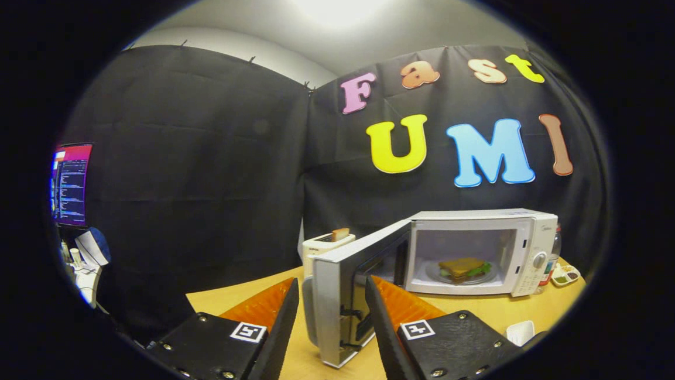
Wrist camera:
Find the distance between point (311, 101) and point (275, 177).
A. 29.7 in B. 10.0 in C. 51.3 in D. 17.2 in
A.
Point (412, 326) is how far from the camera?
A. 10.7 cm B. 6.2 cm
B.
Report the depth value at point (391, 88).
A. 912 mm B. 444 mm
A.
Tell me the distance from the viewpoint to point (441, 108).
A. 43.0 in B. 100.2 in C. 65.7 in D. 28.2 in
D.
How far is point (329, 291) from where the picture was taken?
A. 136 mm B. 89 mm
A.
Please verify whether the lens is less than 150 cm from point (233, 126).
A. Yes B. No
A.
